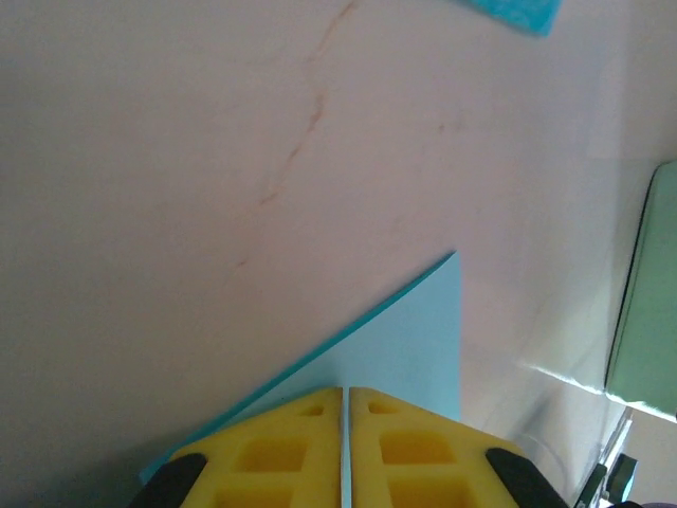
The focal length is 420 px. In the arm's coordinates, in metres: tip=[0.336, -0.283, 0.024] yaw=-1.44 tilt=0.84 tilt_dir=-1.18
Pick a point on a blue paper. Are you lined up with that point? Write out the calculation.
Blue paper: pixel (398, 349)
Spot straight below the gripper: (328, 398)
Offset right in the image ≈ 0.027 m
Offset up in the image ≈ 0.003 m
Image right, in the arm's axes = (cos(yaw), sin(yaw)) = (cos(-1.44), sin(-1.44)) = (0.130, -0.991)
Image up, in the arm's axes = (-sin(yaw), cos(yaw)) = (0.991, 0.130)
Move = offset right * image right + offset up * image up = 0.027 * (0.130, -0.991) + 0.003 * (0.991, 0.130) = (0.006, -0.026) m
Target = tip + move = (0.336, -0.283) + (0.006, -0.026) = (0.342, -0.309) m
Distance to move = sqrt(0.006^2 + (-0.026)^2) = 0.027 m
Lined up (within 0.02 m)? 0.027 >= 0.02, so no
